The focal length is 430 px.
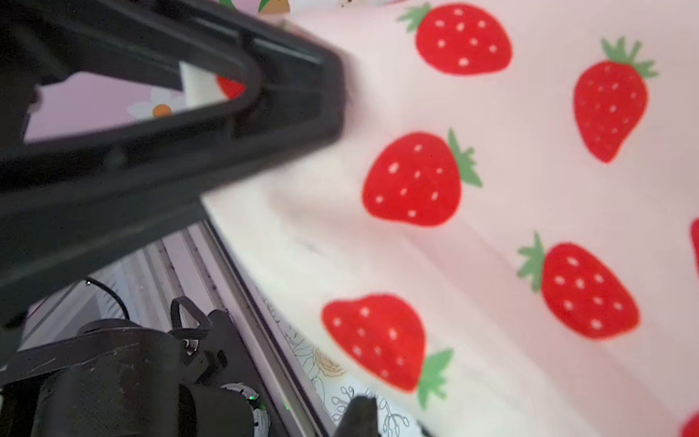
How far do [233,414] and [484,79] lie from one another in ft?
0.908

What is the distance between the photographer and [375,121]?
0.273 feet

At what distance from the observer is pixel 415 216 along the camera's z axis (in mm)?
80

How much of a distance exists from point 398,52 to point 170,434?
0.739ft

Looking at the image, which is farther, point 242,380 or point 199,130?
point 242,380

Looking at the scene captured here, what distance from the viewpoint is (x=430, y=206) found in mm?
81

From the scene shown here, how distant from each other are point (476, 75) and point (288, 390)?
298 mm

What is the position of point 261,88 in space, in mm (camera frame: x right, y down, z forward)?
(-15, -21, 76)

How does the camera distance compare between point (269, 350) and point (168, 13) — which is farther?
point (269, 350)

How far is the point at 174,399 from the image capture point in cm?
25.1

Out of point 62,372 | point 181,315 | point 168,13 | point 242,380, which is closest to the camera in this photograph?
point 168,13

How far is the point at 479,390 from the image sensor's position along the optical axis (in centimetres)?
6.8

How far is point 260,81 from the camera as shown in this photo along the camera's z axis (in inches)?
2.97

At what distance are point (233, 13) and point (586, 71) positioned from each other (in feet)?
0.245

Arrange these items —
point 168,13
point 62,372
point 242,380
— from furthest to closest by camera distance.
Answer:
point 242,380 → point 62,372 → point 168,13

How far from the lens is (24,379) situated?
0.238 metres

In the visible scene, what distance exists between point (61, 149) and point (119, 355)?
0.197 metres

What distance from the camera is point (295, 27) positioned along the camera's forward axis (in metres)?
0.086

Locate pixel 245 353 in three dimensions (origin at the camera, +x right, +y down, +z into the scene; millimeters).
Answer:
(-76, 96, 363)

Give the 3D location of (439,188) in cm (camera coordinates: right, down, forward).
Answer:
(1.8, -0.5, 8.1)

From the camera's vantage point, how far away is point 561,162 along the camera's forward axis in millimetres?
85

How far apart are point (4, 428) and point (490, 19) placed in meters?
0.270

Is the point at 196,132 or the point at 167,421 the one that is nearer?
the point at 196,132
